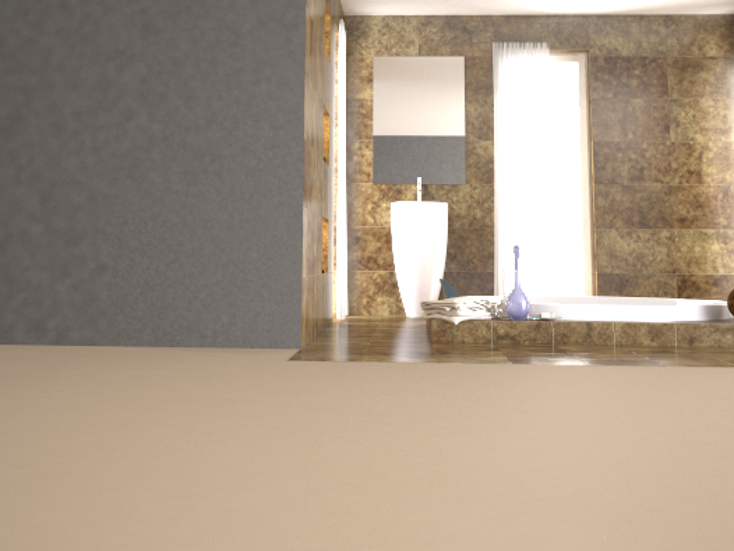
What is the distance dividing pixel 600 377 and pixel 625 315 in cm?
207

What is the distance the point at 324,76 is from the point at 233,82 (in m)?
1.54

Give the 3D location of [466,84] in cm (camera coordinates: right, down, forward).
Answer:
(84, -160, 1007)

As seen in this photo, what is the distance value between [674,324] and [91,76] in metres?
3.45

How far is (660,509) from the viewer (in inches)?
93.9

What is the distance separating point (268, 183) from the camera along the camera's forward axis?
630 cm

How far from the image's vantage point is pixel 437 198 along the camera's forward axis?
33.1 feet

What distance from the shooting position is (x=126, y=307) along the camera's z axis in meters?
6.34

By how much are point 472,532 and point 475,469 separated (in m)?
0.63

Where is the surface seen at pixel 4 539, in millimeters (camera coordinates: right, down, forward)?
(-587, 415, 2062)

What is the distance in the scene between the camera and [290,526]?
2.19 m

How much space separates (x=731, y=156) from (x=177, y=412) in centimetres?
735

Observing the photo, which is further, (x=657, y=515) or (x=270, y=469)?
(x=270, y=469)

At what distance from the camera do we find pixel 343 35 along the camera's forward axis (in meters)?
9.15

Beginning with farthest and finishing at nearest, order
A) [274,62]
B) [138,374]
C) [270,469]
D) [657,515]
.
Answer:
[274,62] > [138,374] > [270,469] > [657,515]

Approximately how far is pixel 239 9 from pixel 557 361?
7.97 ft

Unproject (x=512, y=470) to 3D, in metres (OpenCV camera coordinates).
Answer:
(0.32, 0.41, 2.79)

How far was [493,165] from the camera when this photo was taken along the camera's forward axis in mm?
10068

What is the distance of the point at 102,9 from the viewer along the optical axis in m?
6.32

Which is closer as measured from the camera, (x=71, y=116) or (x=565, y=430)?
(x=565, y=430)

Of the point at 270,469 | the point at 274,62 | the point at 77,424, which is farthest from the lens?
the point at 274,62

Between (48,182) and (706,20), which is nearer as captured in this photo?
(48,182)

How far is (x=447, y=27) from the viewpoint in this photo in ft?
33.0
